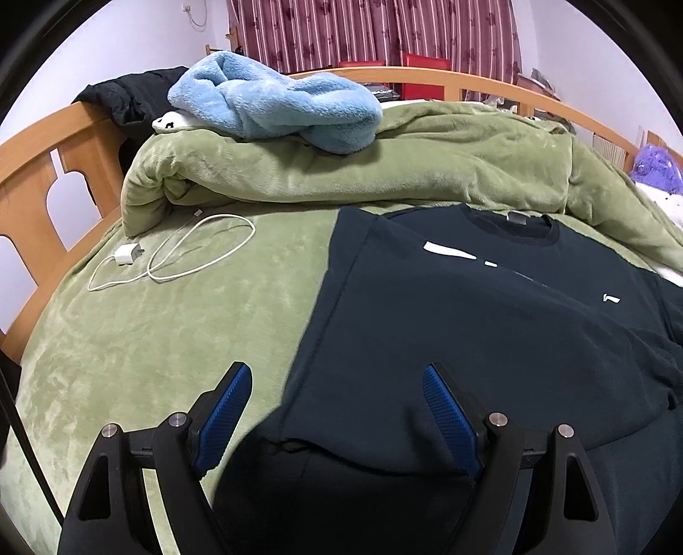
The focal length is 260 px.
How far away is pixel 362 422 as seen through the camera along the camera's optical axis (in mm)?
139

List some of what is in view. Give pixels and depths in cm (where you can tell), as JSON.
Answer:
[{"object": "dark sweatshirt", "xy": [491, 325], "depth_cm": 19.2}, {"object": "rumpled green blanket", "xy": [384, 171], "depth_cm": 35.7}, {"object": "bed", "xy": [170, 333], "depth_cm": 23.0}, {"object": "charger cable", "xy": [192, 252]}]

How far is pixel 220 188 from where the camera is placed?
0.366m

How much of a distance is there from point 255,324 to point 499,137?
52.5cm

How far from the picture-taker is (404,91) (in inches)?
54.13

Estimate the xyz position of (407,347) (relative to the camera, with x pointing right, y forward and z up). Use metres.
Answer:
(0.051, 0.186, -0.037)

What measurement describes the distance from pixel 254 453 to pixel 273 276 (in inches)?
7.50

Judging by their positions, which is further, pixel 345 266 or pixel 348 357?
pixel 345 266

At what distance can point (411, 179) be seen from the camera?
1.153 ft

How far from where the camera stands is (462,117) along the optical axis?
1.255 ft

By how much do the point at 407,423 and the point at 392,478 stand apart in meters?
0.035

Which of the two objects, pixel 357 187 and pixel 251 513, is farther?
pixel 357 187

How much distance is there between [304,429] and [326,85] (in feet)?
1.591

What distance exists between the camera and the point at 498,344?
179 mm

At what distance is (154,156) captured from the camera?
0.308 m

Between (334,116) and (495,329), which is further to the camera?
(334,116)

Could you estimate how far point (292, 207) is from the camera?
15.74 inches

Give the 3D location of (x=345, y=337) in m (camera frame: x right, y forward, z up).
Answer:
(0.006, 0.192, -0.030)
